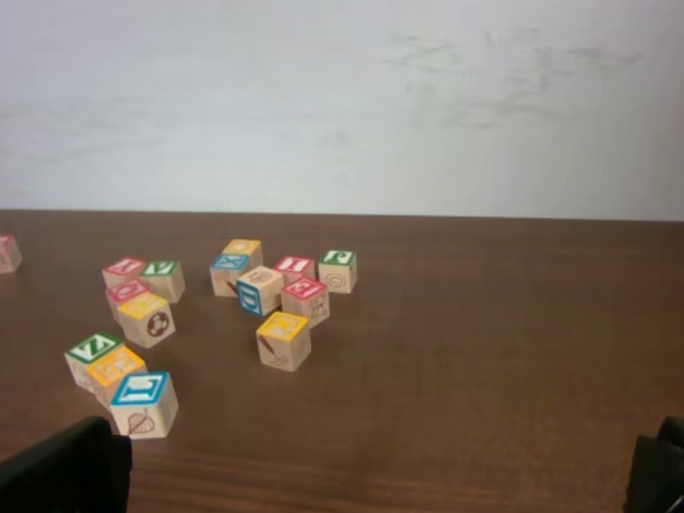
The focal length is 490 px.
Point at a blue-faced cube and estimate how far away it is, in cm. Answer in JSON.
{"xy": [143, 406], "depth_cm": 30.3}
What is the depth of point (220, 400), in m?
0.345
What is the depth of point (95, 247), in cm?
56.8
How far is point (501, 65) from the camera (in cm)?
52.9
